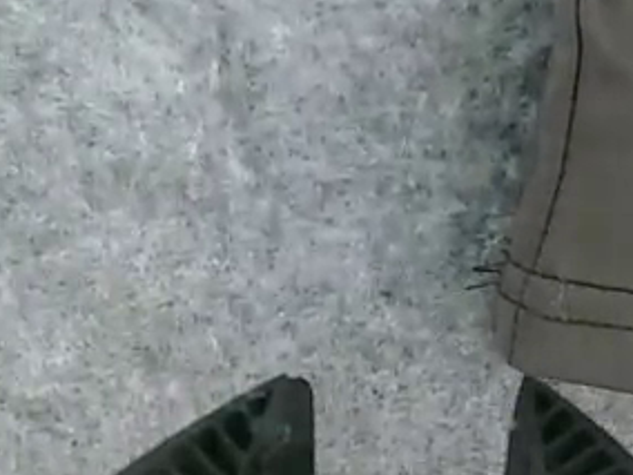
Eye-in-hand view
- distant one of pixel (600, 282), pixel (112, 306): pixel (112, 306)
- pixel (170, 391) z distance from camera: 0.196 m
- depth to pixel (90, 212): 0.190 m
